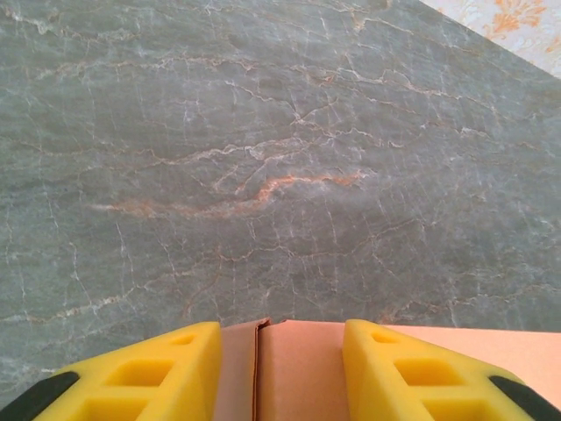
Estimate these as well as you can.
Which of the spot at (x=53, y=308) and the spot at (x=159, y=377) is at the front, depth-wise? Use a full sentence.
Answer:
The spot at (x=53, y=308) and the spot at (x=159, y=377) differ in depth, and the closer of them is the spot at (x=159, y=377).
Which of the spot at (x=279, y=47) and the spot at (x=468, y=393) is at the front, depth-wise? Use a full sentence.
Answer:
The spot at (x=279, y=47) and the spot at (x=468, y=393) differ in depth, and the closer of them is the spot at (x=468, y=393).
Which of the spot at (x=296, y=173) and the spot at (x=451, y=226) is at the front, depth-wise? Use a full sentence.
Answer:
The spot at (x=296, y=173) and the spot at (x=451, y=226) differ in depth, and the closer of them is the spot at (x=296, y=173).
